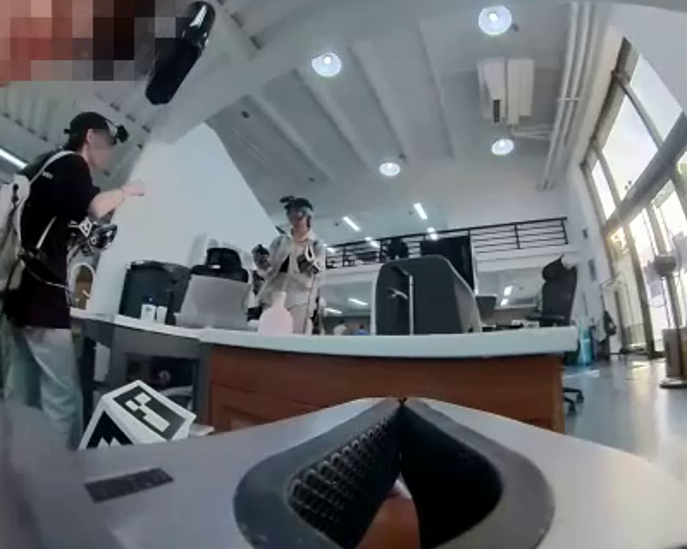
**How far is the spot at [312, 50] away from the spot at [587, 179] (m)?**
6.08 m.

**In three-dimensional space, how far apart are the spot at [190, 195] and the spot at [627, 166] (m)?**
6.96 m.

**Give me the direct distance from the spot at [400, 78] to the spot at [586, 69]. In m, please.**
3.62 m.

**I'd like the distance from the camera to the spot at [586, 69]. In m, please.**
2.42 m.

